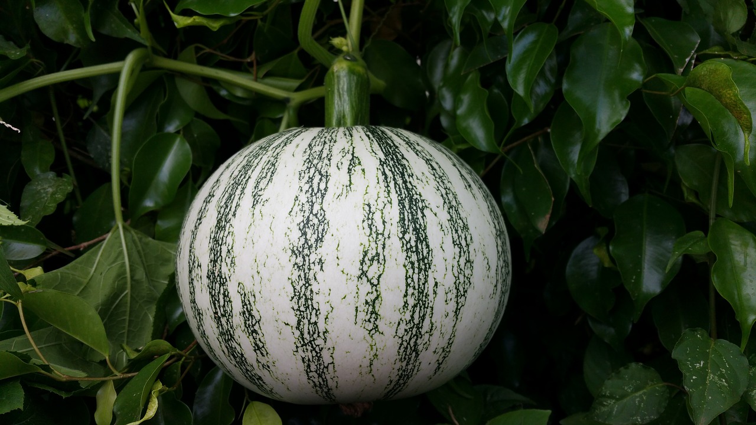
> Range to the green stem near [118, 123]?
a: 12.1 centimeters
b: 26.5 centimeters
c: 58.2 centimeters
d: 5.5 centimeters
c
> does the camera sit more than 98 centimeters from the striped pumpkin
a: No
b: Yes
a
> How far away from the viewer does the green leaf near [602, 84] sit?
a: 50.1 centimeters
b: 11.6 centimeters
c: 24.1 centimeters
a
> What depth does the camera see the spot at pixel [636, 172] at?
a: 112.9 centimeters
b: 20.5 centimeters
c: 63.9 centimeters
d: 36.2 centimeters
c
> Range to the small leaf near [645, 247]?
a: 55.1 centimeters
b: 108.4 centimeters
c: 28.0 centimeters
a
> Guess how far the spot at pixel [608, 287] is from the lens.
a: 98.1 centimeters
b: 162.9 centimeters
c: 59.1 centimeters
c
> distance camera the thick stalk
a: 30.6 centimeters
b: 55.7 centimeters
b
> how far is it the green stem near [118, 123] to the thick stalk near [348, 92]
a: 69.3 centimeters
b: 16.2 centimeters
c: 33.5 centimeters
b
